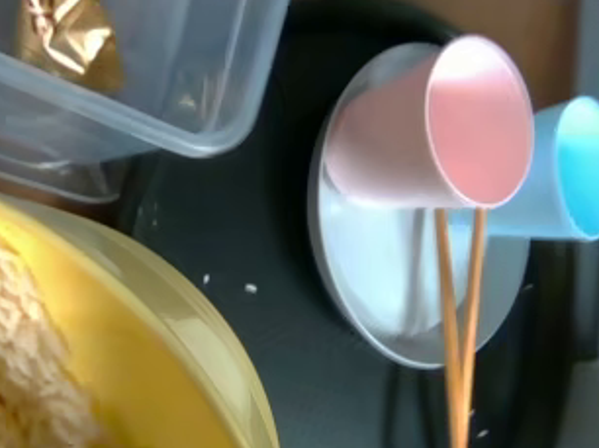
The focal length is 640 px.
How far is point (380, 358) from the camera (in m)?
0.375
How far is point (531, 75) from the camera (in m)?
0.480
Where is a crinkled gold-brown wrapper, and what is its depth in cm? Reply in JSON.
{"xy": [67, 44], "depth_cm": 23.5}
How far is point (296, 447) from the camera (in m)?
0.336
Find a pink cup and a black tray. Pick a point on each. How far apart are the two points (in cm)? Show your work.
Pink cup: pixel (429, 145), depth ≈ 26.8 cm
Black tray: pixel (216, 208), depth ≈ 30.5 cm
Gap across the image ≈ 9.6 cm
Depth gap = 30.5 − 26.8 = 3.7 cm
Distance = √(gap across the image² + depth gap²) = √(9.6² + 3.7²) = 10.3 cm
